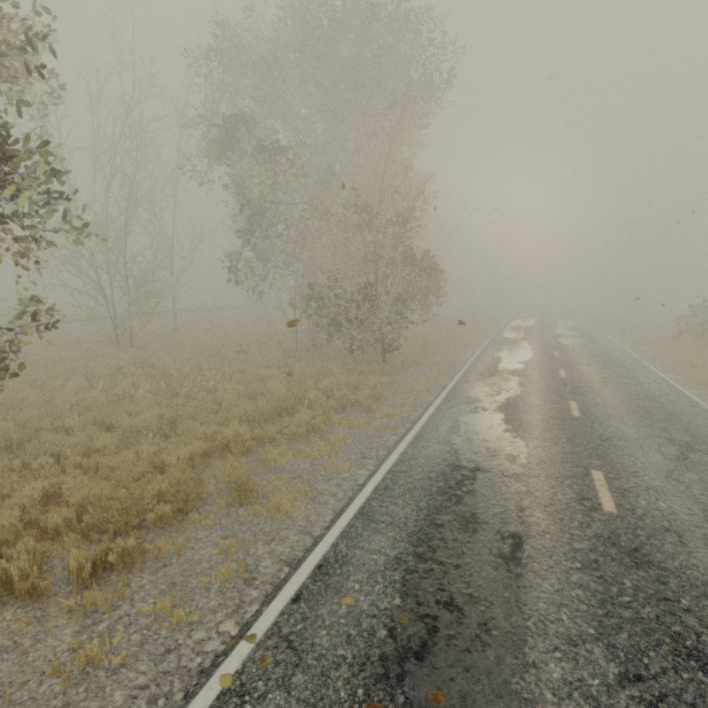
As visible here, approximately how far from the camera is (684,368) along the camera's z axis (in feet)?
61.5

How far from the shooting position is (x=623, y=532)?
585 centimetres

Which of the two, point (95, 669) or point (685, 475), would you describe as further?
point (685, 475)

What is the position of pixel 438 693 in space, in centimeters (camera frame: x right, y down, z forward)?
(69, 279, 358)

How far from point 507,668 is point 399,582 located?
141 cm

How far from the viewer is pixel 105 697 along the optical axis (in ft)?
12.5

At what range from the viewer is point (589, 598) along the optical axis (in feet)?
15.2

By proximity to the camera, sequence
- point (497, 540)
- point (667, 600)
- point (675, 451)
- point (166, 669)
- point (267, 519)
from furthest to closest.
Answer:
point (675, 451)
point (267, 519)
point (497, 540)
point (667, 600)
point (166, 669)

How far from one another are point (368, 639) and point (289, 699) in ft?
2.92

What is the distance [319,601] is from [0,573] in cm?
370

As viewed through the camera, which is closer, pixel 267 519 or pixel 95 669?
pixel 95 669

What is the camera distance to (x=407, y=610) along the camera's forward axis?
451cm

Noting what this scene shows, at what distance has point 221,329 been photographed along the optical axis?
91.9 ft

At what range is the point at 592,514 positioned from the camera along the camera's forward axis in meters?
6.29

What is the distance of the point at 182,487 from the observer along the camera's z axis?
266 inches

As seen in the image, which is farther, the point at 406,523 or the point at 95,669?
the point at 406,523

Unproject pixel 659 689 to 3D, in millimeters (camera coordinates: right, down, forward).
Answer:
(2529, 2780, 3605)

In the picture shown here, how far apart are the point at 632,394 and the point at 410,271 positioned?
9.45 metres

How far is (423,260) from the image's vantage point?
59.4ft

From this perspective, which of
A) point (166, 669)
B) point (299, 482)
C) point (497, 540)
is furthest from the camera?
point (299, 482)

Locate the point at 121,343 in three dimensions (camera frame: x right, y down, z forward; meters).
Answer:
(-12.57, -0.59, 23.18)

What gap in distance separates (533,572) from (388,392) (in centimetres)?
931

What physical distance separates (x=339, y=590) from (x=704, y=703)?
3.28 m
